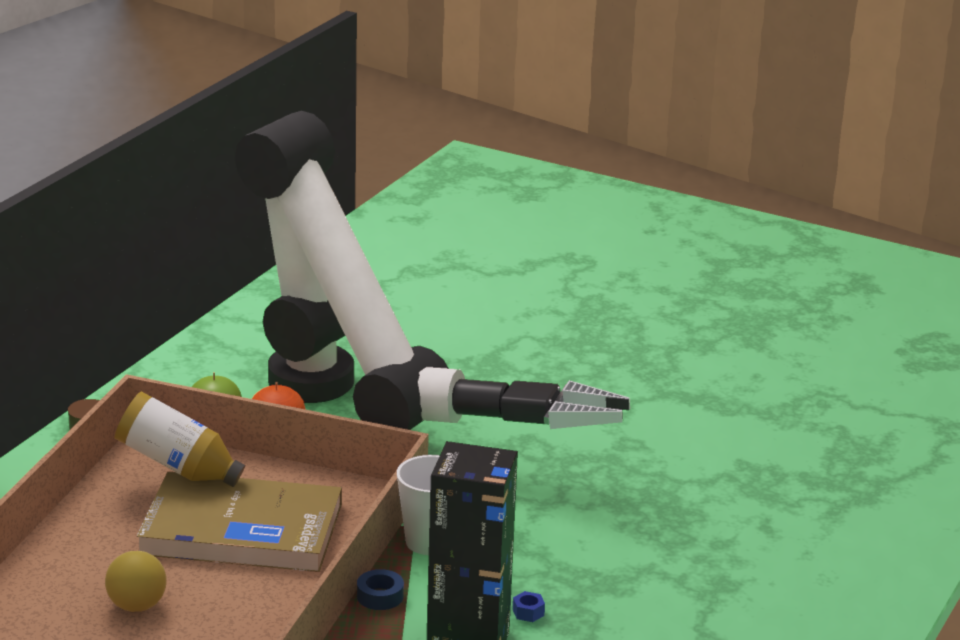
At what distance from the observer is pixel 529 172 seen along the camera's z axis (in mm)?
3529

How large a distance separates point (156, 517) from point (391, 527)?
27.1 centimetres

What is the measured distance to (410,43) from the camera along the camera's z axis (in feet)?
20.81

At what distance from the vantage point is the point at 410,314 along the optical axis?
307.3 cm

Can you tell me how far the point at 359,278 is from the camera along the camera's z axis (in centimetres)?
269.8

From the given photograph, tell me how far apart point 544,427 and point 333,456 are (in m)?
0.29

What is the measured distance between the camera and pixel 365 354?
8.808ft

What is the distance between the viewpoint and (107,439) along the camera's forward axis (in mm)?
2705

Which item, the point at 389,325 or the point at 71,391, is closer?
the point at 389,325

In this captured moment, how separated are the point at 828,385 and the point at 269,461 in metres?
0.76

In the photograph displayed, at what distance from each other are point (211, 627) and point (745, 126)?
3600mm

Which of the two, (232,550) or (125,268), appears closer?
(232,550)

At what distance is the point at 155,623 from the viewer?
2395 mm

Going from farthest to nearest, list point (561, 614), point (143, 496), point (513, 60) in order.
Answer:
point (513, 60)
point (143, 496)
point (561, 614)

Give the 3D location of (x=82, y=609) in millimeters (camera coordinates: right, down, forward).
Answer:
(-437, 318, 2414)

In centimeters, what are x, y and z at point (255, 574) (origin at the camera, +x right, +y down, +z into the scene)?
(-25.4, 28.8, 248.5)

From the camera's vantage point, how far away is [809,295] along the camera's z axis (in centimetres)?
316.8
